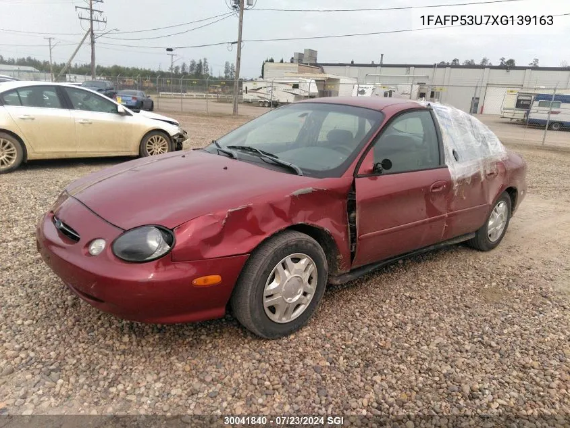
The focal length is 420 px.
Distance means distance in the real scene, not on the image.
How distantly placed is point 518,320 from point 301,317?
168 cm

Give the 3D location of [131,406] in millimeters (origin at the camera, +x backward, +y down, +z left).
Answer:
(-2161, 981, 783)

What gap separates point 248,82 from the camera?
133ft

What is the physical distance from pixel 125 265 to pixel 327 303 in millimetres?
1602

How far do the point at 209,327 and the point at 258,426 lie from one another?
2.96 feet

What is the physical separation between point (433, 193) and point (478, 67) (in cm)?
5418

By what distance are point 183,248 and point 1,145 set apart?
602cm

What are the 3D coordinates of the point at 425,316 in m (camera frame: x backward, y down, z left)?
(-3.18, 0.77, -1.06)

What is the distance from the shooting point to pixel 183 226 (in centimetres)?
234

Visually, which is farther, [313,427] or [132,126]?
[132,126]

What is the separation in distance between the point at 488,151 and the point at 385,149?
1641 mm

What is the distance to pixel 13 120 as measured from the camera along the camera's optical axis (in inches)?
262

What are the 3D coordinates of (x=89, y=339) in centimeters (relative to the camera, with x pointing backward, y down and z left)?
(-265, 78, 122)

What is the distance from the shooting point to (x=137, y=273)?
7.34ft

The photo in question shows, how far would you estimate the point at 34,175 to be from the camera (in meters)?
6.85

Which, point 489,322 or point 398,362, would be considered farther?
point 489,322

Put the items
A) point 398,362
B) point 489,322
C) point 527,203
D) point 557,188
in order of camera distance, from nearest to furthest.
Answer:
point 398,362, point 489,322, point 527,203, point 557,188

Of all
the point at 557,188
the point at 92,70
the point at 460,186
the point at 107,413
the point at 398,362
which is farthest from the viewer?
the point at 92,70

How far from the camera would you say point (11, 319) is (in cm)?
282

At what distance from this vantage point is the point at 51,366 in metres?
2.41

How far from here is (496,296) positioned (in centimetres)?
357

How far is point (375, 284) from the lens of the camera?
364 centimetres
